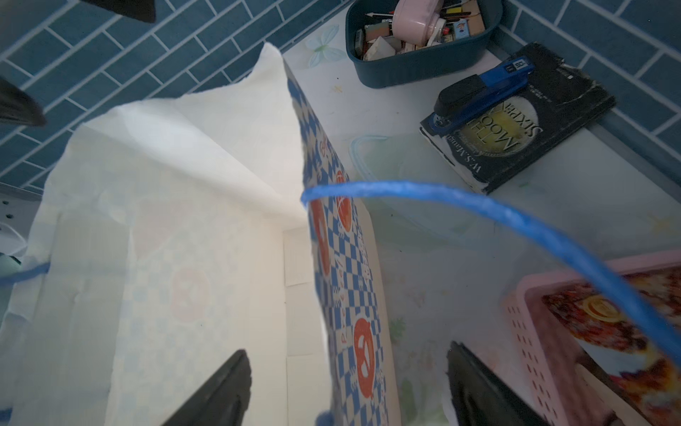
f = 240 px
- the black book near 504,139 L/R of the gripper: right
- alignment offset from the gripper axis to the pink perforated basket near 571,400 (inches; use signs: + is left and down): [-10.1, 7.9]
- fingertip plane to the pink perforated basket near 571,400 (inches): 3.8
